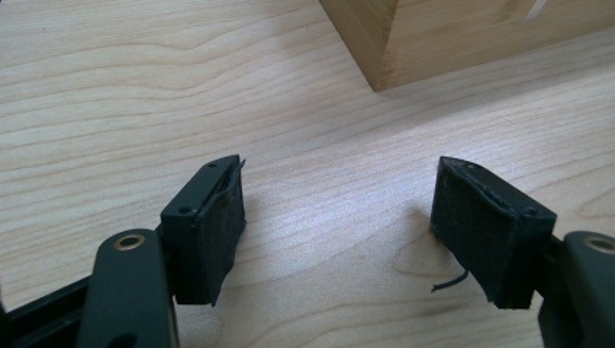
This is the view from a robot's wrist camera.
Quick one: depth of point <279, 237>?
101 millimeters

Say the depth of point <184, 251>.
65 millimeters

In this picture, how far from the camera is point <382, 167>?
113 millimeters

